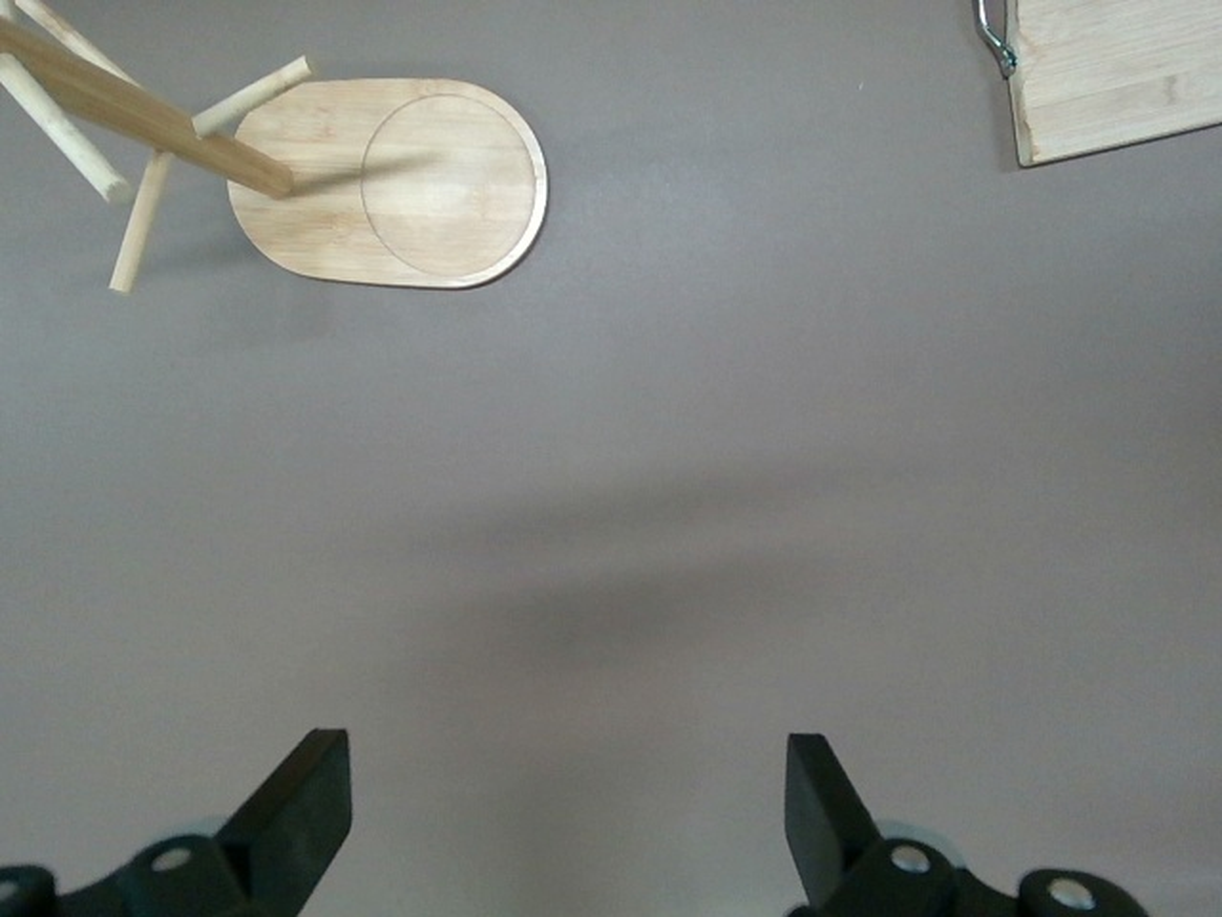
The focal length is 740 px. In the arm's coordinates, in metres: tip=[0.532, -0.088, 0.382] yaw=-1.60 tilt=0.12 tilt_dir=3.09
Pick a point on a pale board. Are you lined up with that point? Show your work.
Pale board: at (417, 172)
Where the gripper would land: (603, 444)
Error right in the image ≈ -0.123 m
Error up in the image ≈ 0.192 m
Image right, in the arm's axes = (cos(yaw), sin(yaw)) = (cos(-1.60), sin(-1.60)) = (-0.029, -1.000)
Image up, in the arm's axes = (-sin(yaw), cos(yaw)) = (1.000, -0.029)
Move = error right × image right + error up × image up = -0.123 × (-0.029, -1.000) + 0.192 × (1.000, -0.029) = (0.196, 0.117) m
Target = tip + move = (0.532, -0.088) + (0.196, 0.117) = (0.728, 0.029) m
Length of the move = √(0.196² + 0.117²) = 0.228 m
Lined up (within 0.02 m)? 0.228 ≥ 0.02, so no
